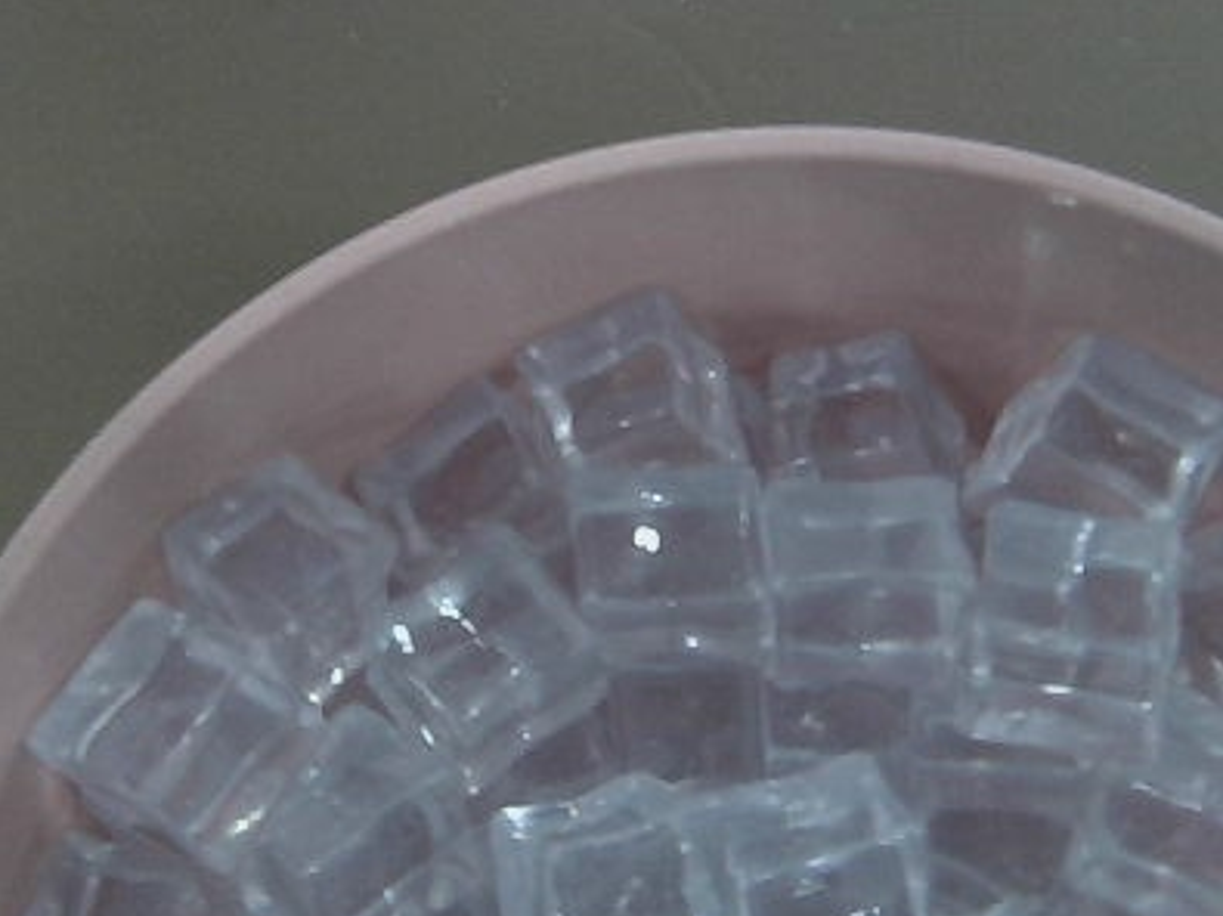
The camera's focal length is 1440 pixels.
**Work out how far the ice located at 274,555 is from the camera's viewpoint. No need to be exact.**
18 centimeters

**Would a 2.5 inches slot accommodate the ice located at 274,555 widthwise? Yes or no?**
yes

